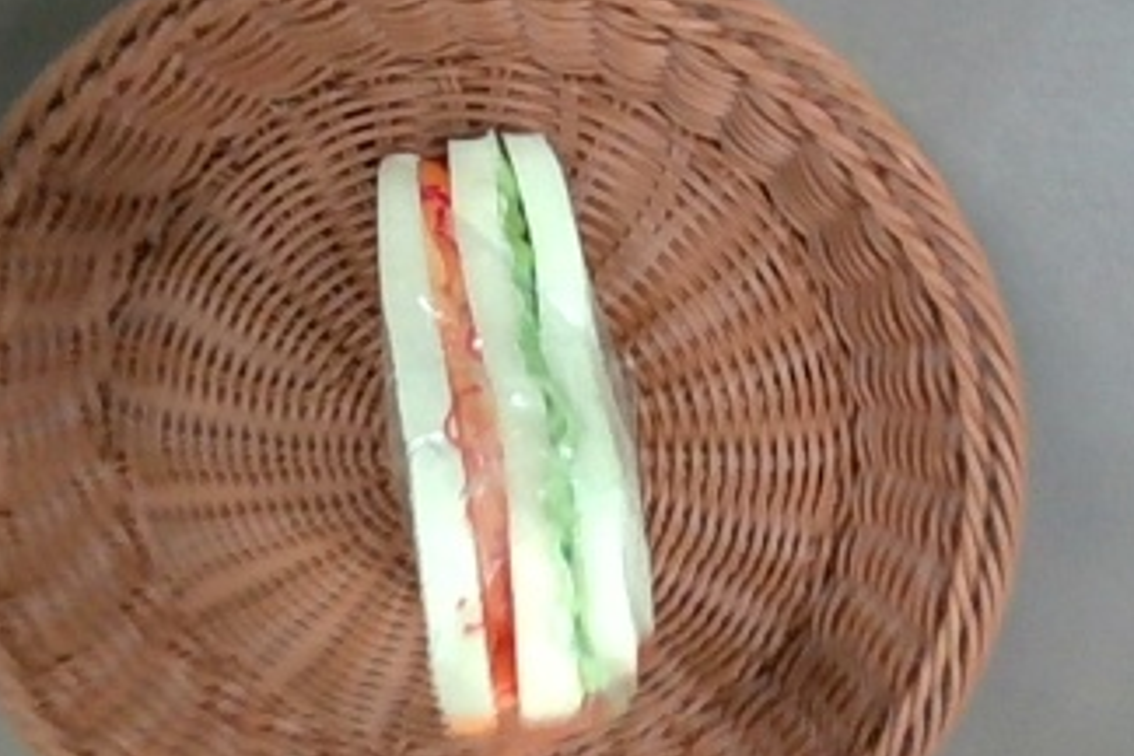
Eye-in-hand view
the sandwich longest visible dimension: 14 cm
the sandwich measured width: 5 cm
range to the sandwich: 31 cm
